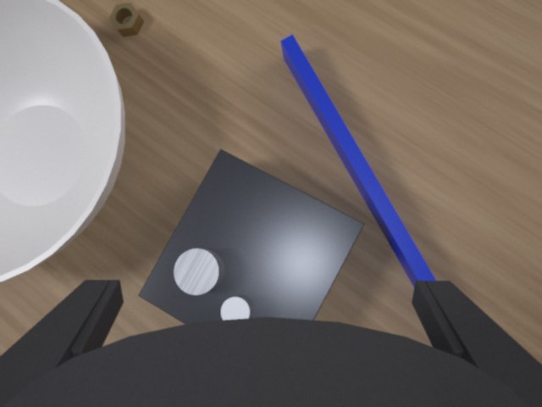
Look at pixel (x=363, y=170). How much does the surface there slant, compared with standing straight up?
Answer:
90°
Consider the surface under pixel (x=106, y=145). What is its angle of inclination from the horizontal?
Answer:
38°
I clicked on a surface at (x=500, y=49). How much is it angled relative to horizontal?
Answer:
0°
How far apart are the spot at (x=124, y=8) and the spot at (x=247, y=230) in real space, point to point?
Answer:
191mm
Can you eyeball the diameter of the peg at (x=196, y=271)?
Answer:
24mm
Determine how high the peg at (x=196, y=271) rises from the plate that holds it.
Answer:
15mm
